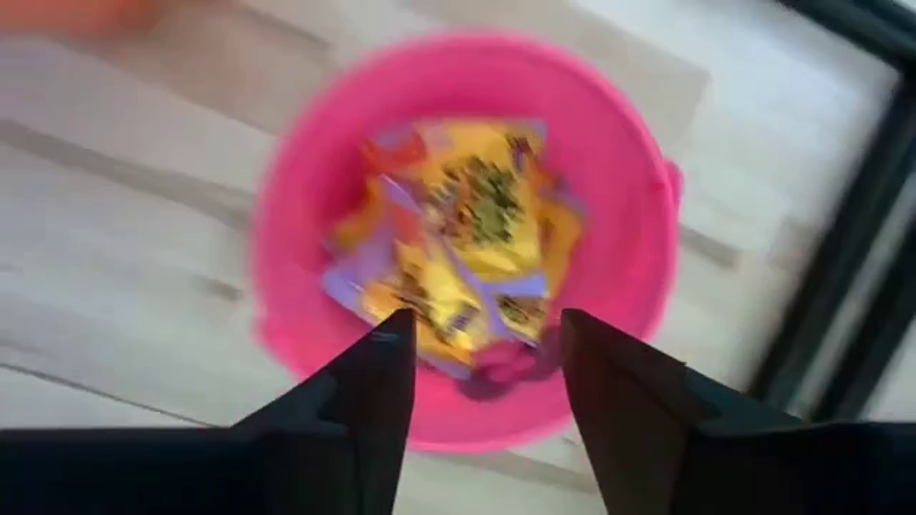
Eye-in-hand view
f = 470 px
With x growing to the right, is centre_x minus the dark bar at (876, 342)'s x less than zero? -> Yes
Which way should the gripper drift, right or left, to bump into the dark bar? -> Right
